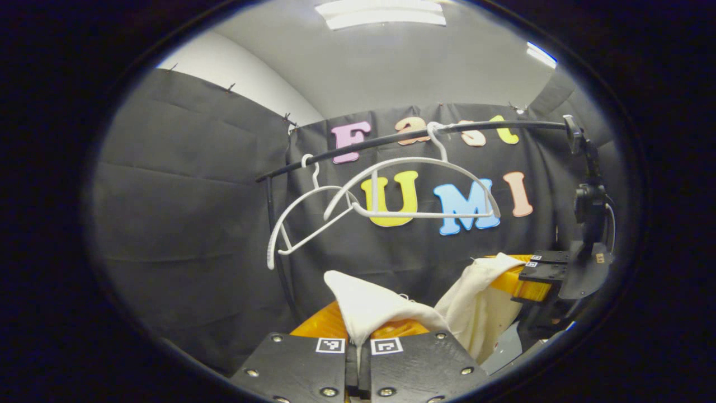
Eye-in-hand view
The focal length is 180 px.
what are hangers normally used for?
hanging up clothes
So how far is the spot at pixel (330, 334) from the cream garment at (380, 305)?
3.7 centimetres
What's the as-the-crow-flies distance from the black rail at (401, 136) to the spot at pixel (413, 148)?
78.9 centimetres
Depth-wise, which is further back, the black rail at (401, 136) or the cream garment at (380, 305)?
the black rail
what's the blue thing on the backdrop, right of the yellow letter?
it's a blue letter m.
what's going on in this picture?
two robot grippers are holding a pale piece of fabric in front of a black rail with white hangers, with colorful letters on a black backdrop behind.
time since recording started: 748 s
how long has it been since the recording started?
it's been 748 seconds since the recording started.
